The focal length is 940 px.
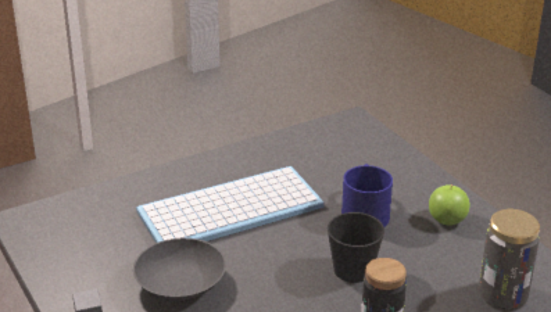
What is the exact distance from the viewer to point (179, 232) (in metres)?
1.57

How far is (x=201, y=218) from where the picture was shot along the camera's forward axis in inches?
63.15

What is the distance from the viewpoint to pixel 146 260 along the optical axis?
1.50 m

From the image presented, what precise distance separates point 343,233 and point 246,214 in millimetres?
191

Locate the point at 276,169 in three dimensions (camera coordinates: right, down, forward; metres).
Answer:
(0.003, 0.026, 1.737)

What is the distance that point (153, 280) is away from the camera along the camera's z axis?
1484 mm

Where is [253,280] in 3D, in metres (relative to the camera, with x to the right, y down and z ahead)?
(-0.035, 0.198, 1.493)

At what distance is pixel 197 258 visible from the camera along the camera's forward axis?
59.89 inches

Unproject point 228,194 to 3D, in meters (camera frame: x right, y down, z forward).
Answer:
(-0.083, 0.069, 1.663)

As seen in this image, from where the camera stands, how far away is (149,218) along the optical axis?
160.9 centimetres

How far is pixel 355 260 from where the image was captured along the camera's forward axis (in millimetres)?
1452

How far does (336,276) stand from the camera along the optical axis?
150.1 centimetres

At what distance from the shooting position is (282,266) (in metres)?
1.52
